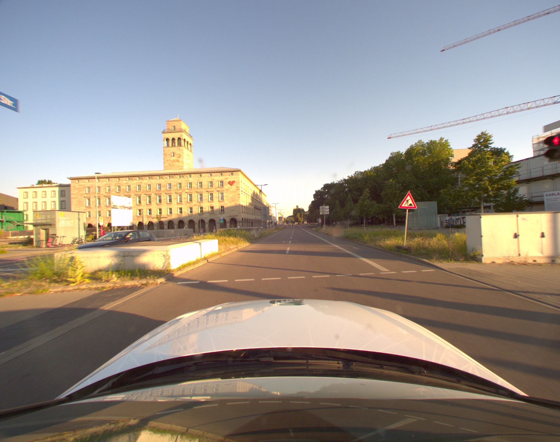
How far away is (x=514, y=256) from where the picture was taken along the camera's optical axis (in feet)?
23.6

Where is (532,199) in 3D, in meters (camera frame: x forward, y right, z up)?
(25.87, 30.68, 2.52)

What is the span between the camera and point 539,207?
25.2 metres

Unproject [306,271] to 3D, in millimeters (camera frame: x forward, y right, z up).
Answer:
(6751, 740, -1641)

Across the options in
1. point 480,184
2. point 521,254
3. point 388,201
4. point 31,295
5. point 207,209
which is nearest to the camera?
point 31,295

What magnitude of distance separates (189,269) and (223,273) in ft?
4.23

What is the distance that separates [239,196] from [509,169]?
60645mm

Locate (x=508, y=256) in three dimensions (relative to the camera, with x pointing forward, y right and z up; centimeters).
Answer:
(725, 776, -127)

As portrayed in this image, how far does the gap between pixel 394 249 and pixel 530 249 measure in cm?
444

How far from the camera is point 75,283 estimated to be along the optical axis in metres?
5.45

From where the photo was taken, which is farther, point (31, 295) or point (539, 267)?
point (539, 267)

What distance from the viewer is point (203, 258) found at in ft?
27.7

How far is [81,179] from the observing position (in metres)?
70.9

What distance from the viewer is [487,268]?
6.71 m

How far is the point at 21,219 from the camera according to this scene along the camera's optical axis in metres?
64.4

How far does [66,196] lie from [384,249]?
105818 mm

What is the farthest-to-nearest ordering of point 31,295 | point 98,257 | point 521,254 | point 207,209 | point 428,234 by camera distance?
point 207,209 → point 428,234 → point 521,254 → point 98,257 → point 31,295

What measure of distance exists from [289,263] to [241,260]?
2258 millimetres

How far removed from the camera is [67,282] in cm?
569

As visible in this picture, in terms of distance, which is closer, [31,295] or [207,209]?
[31,295]

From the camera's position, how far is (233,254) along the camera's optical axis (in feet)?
36.2

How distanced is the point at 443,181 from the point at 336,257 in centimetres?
6750

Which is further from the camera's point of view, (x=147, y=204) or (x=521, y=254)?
(x=147, y=204)
